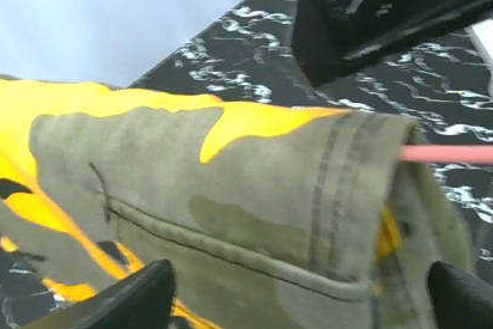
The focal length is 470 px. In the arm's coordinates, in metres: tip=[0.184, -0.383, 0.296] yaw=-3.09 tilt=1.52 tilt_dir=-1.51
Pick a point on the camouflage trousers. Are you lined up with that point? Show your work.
Camouflage trousers: at (286, 236)
Where the gripper would land if lowered straight down: (305, 276)
Gap right in the picture: about -0.002 m
Gap up in the picture: about 0.001 m
Picture right, in the arm's axes = (cos(yaw), sin(yaw)) = (cos(-3.09), sin(-3.09)) = (-0.999, -0.052)
Picture up, in the arm's axes = (-sin(yaw), cos(yaw)) = (0.052, -0.999)
Move = gap right * picture right + gap up * picture up = -0.002 * (-0.999, -0.052) + 0.001 * (0.052, -0.999) = (0.002, -0.001) m
New position = tip + move = (0.184, -0.383) + (0.002, -0.001) = (0.186, -0.384) m
Length of the move = sqrt(0.002^2 + (-0.001)^2) = 0.002 m
Lined up (within 0.02 m)? 0.002 < 0.02, so yes
